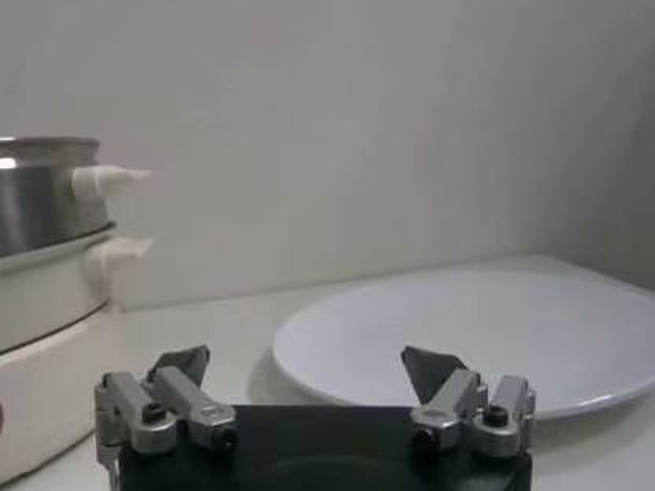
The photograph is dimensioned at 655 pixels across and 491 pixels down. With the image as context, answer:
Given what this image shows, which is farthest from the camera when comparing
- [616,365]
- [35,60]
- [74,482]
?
[35,60]

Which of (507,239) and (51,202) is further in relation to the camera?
(507,239)

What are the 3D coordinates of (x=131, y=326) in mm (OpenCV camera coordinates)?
(-251, 104, 641)

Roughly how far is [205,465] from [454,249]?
2.169ft

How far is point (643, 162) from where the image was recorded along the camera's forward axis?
766 millimetres

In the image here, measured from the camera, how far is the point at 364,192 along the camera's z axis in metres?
0.729

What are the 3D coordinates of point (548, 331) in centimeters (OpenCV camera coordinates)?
(19.3, 7.5, 47.1)

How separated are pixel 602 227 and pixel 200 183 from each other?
1.899ft

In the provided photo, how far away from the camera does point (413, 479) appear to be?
0.132 meters

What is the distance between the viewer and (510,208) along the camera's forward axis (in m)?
0.756

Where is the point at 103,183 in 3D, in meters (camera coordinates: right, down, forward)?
(-0.164, -0.045, 0.363)

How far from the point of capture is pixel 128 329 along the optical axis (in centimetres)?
63.6

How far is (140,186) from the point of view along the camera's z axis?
0.694 metres

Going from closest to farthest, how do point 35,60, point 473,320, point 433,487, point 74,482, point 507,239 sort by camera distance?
point 433,487 < point 74,482 < point 473,320 < point 35,60 < point 507,239

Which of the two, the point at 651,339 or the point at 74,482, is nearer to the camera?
the point at 74,482

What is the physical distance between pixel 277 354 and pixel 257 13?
0.477 metres

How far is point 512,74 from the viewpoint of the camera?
2.369ft

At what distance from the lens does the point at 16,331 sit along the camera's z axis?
31.7 centimetres

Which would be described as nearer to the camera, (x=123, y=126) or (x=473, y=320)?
(x=473, y=320)

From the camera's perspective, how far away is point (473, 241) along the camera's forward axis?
2.490 ft

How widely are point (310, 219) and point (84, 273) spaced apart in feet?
1.301

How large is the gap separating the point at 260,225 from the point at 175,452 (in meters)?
0.592
